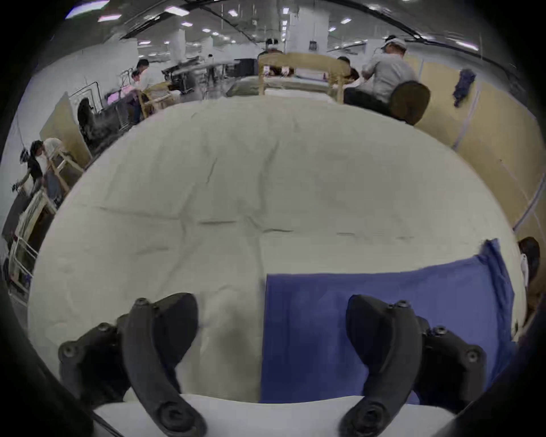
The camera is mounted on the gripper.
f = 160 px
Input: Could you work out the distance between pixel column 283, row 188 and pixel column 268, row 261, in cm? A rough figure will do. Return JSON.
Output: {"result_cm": 9}
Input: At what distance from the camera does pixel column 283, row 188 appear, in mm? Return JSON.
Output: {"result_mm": 182}
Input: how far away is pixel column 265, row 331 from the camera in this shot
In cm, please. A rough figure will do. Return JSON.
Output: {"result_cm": 9}
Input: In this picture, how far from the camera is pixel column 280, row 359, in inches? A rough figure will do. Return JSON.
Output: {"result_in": 3}
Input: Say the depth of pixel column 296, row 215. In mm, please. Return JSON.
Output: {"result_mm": 158}
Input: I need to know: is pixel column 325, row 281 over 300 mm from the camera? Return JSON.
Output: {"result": false}
